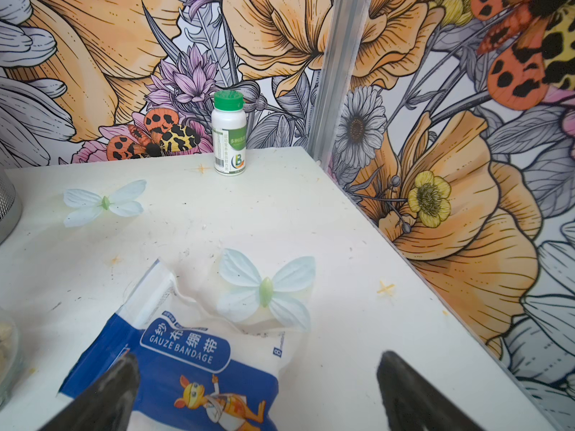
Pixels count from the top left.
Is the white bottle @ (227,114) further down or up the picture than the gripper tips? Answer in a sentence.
In the picture, the white bottle @ (227,114) appears further up.
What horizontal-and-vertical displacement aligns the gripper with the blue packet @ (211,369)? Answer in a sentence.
Aiming the tool tip at the blue packet @ (211,369) without moving forward requires 30 millimetres to the left and 52 millimetres down.
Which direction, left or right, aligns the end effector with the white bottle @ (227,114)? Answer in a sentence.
Relative to the end effector, the white bottle @ (227,114) falls on the left.
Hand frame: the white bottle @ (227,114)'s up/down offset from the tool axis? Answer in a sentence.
Measured in the wrist cam image, the white bottle @ (227,114)'s vertical distance from the end effector's aim line is 67 millimetres up.
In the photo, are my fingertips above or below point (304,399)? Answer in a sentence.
In the photo, the fingertips are above point (304,399).
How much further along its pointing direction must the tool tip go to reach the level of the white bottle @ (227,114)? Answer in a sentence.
Along the gripper's pointing direction, the white bottle @ (227,114) lies ahead of the fingertips by 296 millimetres.
